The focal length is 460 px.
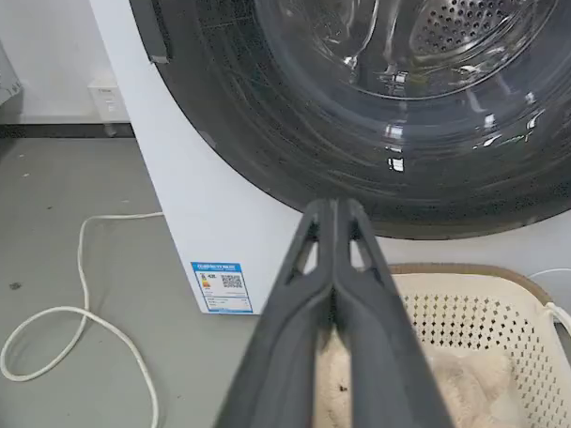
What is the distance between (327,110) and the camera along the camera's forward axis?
1.540 feet

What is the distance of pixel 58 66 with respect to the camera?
1.133m

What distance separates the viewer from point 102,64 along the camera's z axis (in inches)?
43.45

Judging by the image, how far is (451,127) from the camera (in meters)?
0.462

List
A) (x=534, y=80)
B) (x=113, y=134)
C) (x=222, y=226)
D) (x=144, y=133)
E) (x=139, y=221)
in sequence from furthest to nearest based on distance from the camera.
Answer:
(x=113, y=134) → (x=139, y=221) → (x=222, y=226) → (x=144, y=133) → (x=534, y=80)

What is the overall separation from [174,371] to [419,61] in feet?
1.744

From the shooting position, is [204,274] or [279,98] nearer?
[279,98]

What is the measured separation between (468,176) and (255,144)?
21.1cm

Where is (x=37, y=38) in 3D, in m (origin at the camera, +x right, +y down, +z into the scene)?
(-0.563, -0.403, 1.093)

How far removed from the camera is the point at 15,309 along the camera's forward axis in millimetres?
830

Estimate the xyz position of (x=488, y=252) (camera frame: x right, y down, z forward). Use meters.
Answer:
(0.248, 0.049, 0.540)

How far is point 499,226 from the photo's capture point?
17.85 inches

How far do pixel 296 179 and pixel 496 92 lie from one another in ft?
0.726

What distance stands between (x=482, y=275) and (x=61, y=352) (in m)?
0.620

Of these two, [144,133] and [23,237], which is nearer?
[144,133]

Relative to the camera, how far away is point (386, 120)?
18.94 inches

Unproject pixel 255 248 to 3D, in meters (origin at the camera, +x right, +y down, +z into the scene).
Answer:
(-0.036, 0.044, 0.603)

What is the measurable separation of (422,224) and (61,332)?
1.966 feet

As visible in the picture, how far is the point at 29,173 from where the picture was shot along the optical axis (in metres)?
1.159

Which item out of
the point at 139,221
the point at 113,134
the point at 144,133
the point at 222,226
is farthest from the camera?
the point at 113,134

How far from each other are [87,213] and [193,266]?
46.0cm

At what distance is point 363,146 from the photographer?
464mm

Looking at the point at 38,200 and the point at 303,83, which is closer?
the point at 303,83
